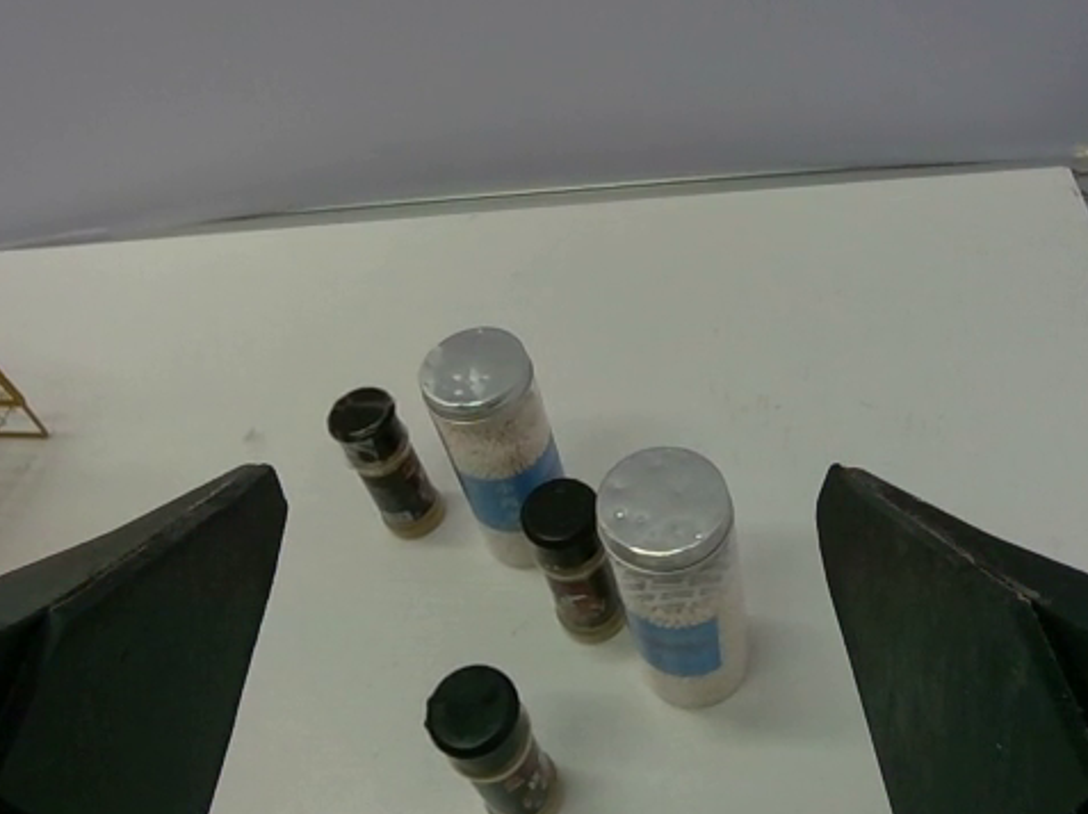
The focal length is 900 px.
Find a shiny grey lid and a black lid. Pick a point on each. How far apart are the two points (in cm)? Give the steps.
Shiny grey lid: pixel (667, 509), depth ≈ 37.5 cm
Black lid: pixel (473, 712), depth ≈ 37.7 cm
Offset across the image ≈ 11.8 cm
Depth offset = 37.7 - 37.5 = 0.2 cm
Distance = sqrt(offset across the image^2 + depth offset^2) = sqrt(11.8^2 + 0.2^2) = 11.8 cm
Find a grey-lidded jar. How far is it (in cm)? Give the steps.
Position in the image: (477, 381)
Edges: (455, 465), (549, 425)
Apparent size = sqrt((549 - 455)^2 + (465 - 425)^2) = 102 px
Actual size ≈ 5.4 cm
Distance from the camera = focal length * actual size / apparent size = 900 * 5.4 / 102 = 47.6 cm
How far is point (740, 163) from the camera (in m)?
0.793
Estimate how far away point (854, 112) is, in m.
0.743
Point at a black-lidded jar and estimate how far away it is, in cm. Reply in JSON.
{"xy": [559, 514], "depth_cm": 43.9}
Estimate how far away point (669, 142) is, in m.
0.786
